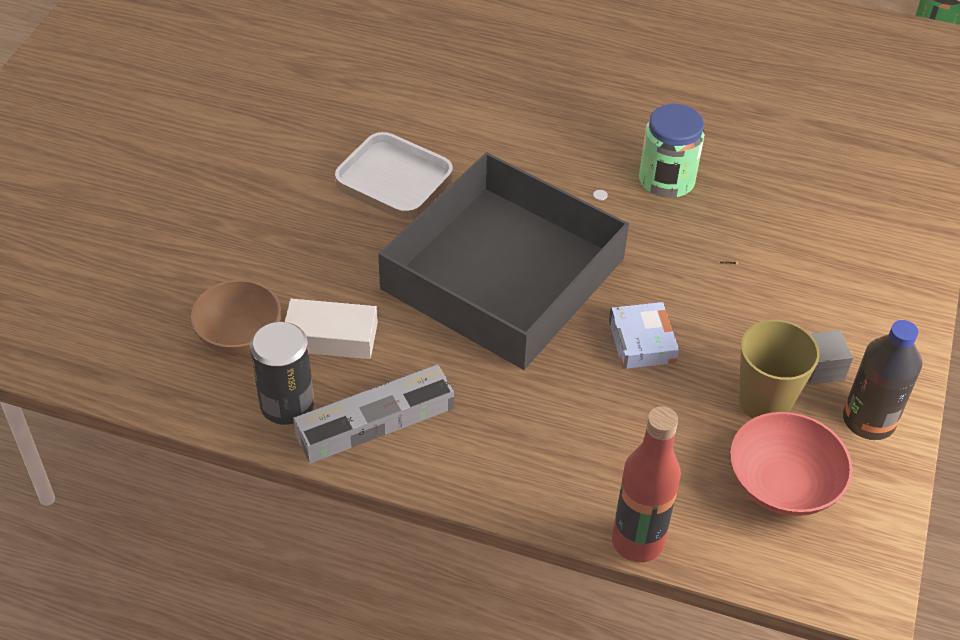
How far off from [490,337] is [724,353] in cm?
29.9

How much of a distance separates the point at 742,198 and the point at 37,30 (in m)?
1.112

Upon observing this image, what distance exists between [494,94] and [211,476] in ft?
3.257

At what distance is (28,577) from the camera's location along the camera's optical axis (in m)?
2.460

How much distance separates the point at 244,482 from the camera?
260.2 cm

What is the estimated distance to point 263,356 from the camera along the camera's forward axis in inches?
61.71

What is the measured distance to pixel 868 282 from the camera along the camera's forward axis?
182.9 cm

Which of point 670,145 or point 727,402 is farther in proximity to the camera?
point 670,145

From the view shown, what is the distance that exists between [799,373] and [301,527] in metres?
1.176

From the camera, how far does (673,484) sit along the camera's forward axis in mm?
1442

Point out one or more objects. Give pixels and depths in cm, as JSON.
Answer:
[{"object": "can", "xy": [282, 372], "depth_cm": 157.5}, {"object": "bowl", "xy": [233, 315], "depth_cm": 175.8}]

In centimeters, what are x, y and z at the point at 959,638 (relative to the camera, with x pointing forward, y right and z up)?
(242.2, 84.5, -56.1)

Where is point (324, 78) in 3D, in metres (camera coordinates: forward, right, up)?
(2.077, -0.235, 0.365)

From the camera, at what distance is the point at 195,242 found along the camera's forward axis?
72.81 inches

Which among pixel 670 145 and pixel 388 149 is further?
pixel 388 149

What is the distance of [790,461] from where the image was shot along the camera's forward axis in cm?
163.2

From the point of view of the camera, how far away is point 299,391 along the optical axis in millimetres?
1614

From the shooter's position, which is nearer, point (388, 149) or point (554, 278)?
point (554, 278)
